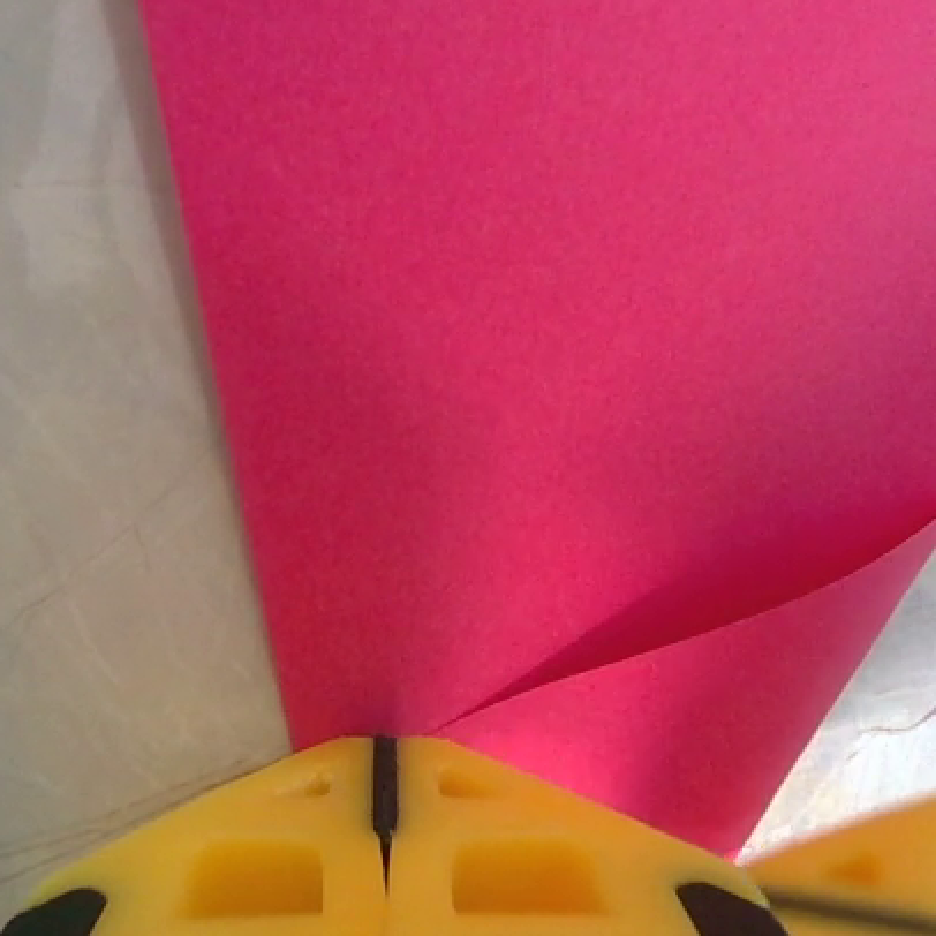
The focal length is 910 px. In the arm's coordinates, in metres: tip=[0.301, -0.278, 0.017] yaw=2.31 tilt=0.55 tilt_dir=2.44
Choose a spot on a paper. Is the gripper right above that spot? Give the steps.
Paper: at (568, 183)
Where the gripper would land: (377, 777)
Gap right in the image ≈ 0.019 m
Gap up in the image ≈ 0.059 m
Image right, in the arm's axes = (cos(yaw), sin(yaw)) = (cos(2.31), sin(2.31)) = (-0.674, 0.739)
Image up, in the arm's axes = (-sin(yaw), cos(yaw)) = (-0.739, -0.674)
Move = gap right · image right + gap up · image up = 0.019 · (-0.674, 0.739) + 0.059 · (-0.739, -0.674) = (-0.056, -0.026) m
New position = tip + move = (0.301, -0.278) + (-0.056, -0.026) = (0.245, -0.304) m
Distance to move = √((-0.056)² + (-0.026)²) = 0.062 m
Lined up (within 0.02 m)? 0.062 ≥ 0.02, so no
